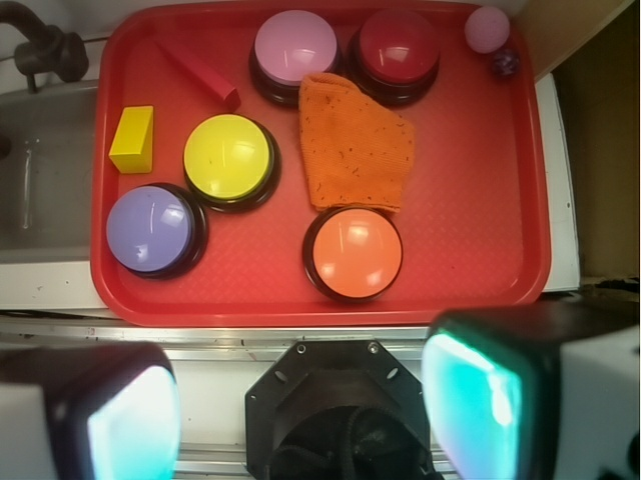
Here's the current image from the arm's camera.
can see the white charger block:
No.
block visible:
Yes.
camera-to-button at x=397, y=50 distance:
28.0 centimetres.
